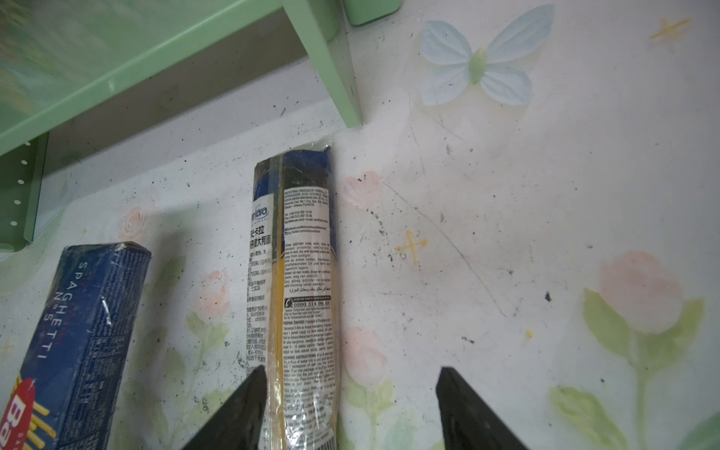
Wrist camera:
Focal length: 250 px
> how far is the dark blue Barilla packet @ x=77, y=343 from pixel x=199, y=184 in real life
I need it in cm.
16.1 cm
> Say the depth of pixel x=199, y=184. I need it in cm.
It's 27.8 cm away.
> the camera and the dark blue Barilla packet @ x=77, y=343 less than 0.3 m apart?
Yep
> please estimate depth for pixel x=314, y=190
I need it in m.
0.204 m or so.
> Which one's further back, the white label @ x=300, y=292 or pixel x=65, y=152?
Pixel x=65, y=152 lies farther out.
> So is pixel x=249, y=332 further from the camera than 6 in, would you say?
Yep
